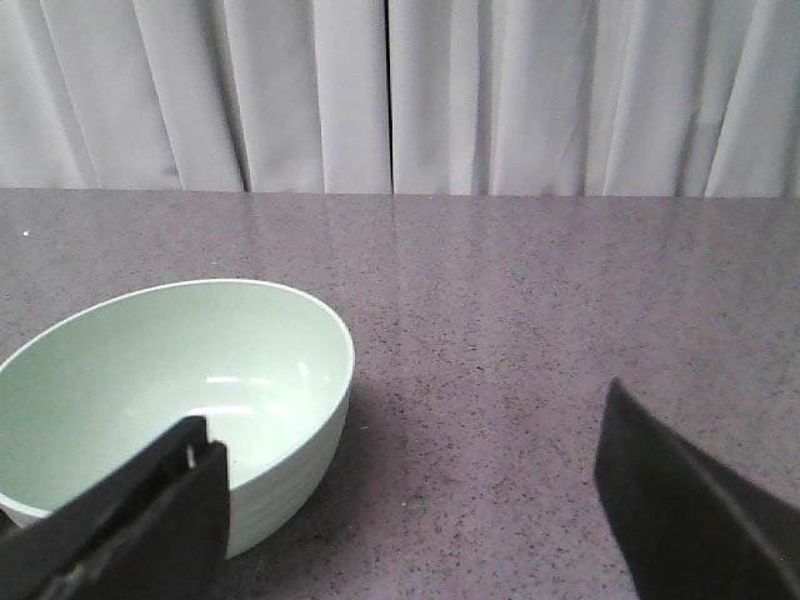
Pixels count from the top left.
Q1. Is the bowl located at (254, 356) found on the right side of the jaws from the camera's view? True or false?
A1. false

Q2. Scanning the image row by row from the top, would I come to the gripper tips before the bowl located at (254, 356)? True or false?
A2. False.

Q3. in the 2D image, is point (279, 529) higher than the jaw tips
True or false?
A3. False.

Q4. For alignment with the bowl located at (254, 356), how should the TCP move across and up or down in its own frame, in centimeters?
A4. Left: 10.5 cm, then down: 12.7 cm.

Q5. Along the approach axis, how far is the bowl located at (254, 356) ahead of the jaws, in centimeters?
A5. Approximately 28.9 cm.

